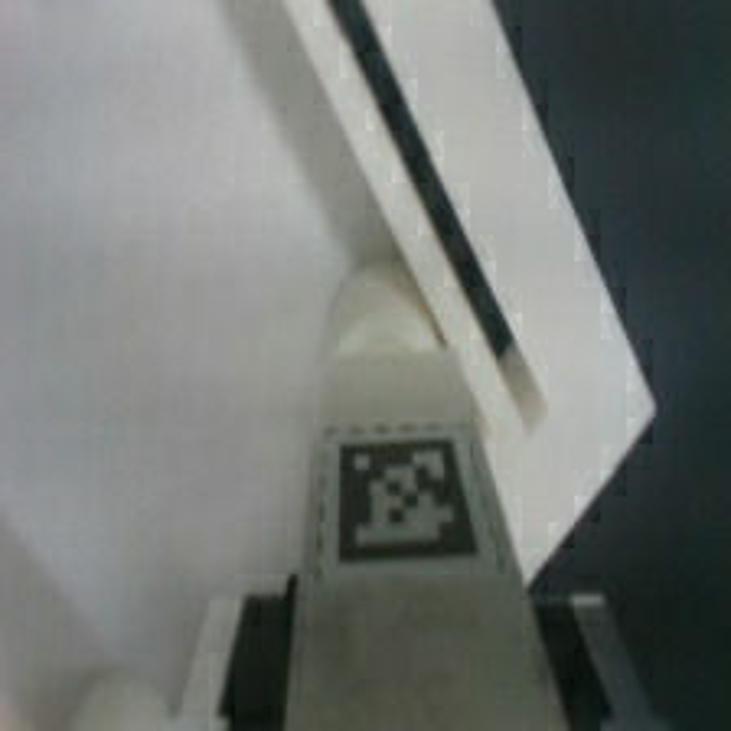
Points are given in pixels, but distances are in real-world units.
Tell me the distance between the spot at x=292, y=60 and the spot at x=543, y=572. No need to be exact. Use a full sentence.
The real-world distance between the spot at x=292, y=60 and the spot at x=543, y=572 is approximately 12 cm.

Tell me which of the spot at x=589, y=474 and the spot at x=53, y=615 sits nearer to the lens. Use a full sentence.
Comparing how far the spot at x=589, y=474 and the spot at x=53, y=615 are from the camera, the nearer is the spot at x=589, y=474.

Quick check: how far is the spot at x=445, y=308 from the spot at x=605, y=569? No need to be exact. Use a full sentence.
The spot at x=605, y=569 lies at a distance from the spot at x=445, y=308 of about 9 cm.

